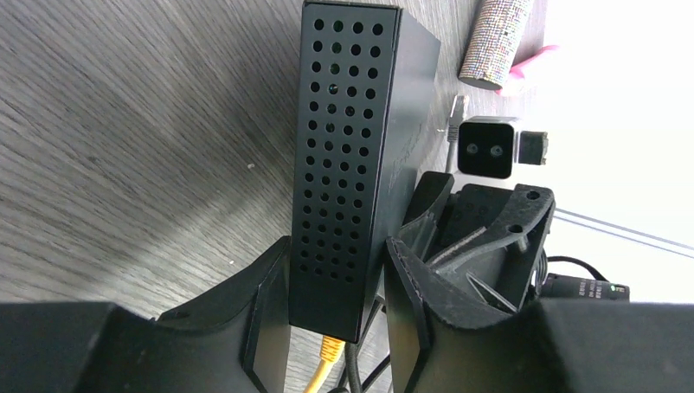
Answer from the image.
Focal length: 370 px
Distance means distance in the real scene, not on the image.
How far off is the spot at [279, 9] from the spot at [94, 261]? approx. 117 mm
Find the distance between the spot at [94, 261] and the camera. approx. 120 mm
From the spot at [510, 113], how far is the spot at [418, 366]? approx. 536 mm
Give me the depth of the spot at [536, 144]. approx. 264 mm
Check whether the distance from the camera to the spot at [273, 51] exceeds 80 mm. yep
